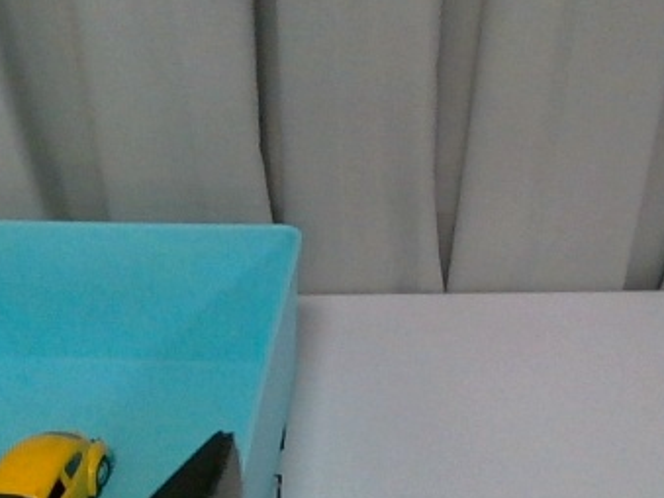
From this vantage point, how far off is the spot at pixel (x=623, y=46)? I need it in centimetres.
About 46.5 centimetres.
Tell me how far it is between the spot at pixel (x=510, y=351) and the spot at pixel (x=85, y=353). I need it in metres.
About 0.278 metres.
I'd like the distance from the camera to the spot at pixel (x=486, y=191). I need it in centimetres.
About 52.6 centimetres.
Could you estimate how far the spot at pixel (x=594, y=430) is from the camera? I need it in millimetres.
About 454 millimetres.
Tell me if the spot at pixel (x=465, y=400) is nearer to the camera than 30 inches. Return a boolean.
True
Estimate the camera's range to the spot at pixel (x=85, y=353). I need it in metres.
About 0.513 metres.
